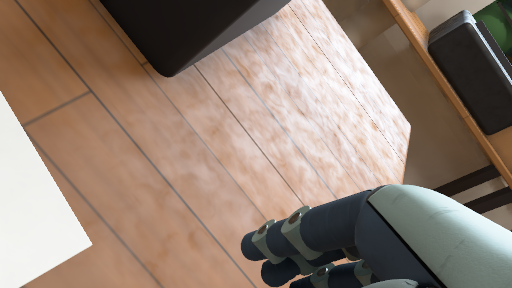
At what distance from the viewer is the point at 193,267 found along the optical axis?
0.44 meters

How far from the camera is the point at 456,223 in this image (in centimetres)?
8.7

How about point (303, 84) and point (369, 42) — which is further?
point (369, 42)

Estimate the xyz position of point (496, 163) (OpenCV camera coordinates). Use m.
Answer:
(1.196, 0.097, 2.224)

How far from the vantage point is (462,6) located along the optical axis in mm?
2375

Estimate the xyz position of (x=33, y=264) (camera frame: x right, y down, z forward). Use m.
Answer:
(-0.141, 0.076, 0.284)

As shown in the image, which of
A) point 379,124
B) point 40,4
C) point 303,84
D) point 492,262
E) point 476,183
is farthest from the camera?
point 476,183

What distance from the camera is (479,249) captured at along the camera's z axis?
7.6cm

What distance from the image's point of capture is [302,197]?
2.145 ft

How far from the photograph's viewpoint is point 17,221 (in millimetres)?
289

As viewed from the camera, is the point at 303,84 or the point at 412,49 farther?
the point at 412,49

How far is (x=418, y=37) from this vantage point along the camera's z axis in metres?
2.13

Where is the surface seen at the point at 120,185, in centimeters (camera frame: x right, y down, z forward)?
(-12.9, 4.0, 42.6)

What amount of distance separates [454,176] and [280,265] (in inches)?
114.32

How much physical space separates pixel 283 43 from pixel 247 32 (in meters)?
0.11

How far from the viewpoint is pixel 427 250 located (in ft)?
0.28

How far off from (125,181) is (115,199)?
0.94 inches

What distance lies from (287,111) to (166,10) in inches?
11.90

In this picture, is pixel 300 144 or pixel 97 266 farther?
pixel 300 144

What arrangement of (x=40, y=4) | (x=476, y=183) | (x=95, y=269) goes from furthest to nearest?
(x=476, y=183) > (x=40, y=4) > (x=95, y=269)

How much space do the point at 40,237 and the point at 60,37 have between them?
242 mm

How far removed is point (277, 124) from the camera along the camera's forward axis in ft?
2.30

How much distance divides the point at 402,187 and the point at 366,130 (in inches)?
34.85
